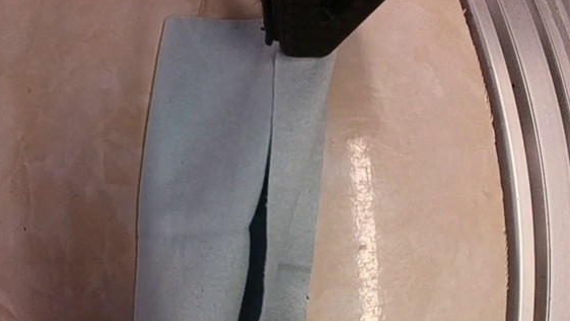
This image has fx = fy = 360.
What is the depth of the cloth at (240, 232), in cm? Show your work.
Actual size ≈ 5.5 cm
Edge pixels: (138, 221), (314, 240)
Apparent size = √((314 − 138)² + (240 − 221)²) = 177 px
Distance = focal length × actual size / apparent size = 360 × 5.5 / 177 = 11.2 cm
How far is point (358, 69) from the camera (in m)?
0.114
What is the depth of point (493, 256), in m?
0.108
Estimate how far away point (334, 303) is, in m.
0.107
